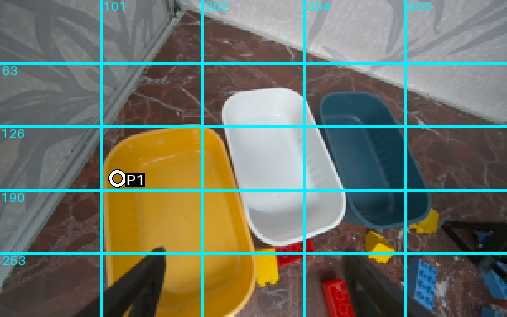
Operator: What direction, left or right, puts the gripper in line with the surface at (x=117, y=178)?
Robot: left
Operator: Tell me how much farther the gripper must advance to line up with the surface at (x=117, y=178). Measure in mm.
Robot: 160 millimeters
